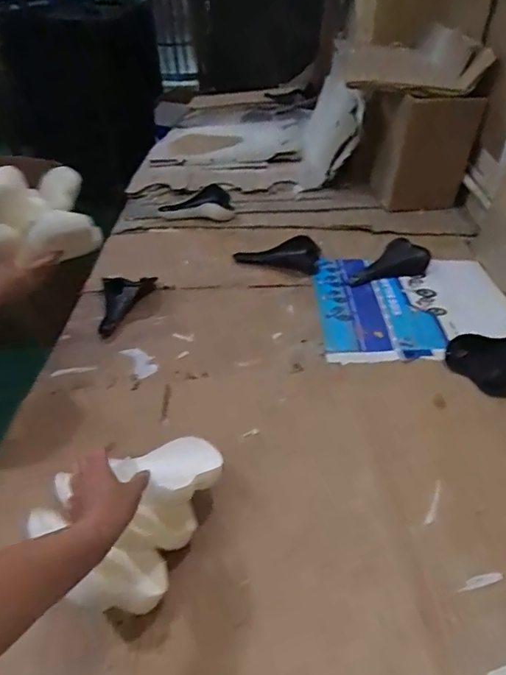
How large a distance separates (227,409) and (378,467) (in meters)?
0.35

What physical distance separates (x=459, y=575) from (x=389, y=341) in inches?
21.35

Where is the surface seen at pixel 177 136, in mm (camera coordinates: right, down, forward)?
(-352, -933, 2276)

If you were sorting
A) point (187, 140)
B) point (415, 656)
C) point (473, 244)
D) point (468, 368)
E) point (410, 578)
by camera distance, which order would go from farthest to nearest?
point (187, 140) → point (473, 244) → point (468, 368) → point (410, 578) → point (415, 656)

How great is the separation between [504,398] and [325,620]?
0.59 m

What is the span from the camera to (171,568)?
746 mm

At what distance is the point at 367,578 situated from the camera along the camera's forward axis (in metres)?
0.72

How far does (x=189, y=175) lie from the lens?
6.453ft

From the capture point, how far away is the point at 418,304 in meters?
1.26

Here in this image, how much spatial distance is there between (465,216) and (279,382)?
37.86 inches

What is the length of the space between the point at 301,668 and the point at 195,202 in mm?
1383

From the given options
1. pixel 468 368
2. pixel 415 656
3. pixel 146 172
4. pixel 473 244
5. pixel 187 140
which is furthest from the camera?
pixel 187 140

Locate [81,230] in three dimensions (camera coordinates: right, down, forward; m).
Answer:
(-0.340, -0.212, 0.972)

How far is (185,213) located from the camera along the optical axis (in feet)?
5.44

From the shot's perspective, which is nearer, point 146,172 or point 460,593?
point 460,593

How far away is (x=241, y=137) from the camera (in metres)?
2.32

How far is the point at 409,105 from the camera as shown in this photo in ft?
5.14

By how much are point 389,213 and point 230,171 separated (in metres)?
0.61

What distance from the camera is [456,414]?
1.02 m

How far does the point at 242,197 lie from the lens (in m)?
1.74

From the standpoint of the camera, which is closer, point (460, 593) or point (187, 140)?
point (460, 593)

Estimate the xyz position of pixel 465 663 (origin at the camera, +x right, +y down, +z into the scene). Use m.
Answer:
(0.275, 0.421, 0.630)

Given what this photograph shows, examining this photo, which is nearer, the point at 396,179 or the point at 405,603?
the point at 405,603
